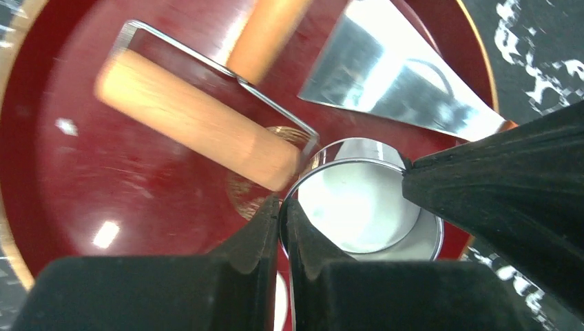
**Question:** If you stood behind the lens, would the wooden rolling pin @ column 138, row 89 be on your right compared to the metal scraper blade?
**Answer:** no

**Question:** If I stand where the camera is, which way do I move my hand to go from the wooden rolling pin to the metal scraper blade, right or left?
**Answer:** right

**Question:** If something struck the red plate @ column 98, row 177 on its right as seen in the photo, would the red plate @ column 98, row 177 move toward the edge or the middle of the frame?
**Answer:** the edge

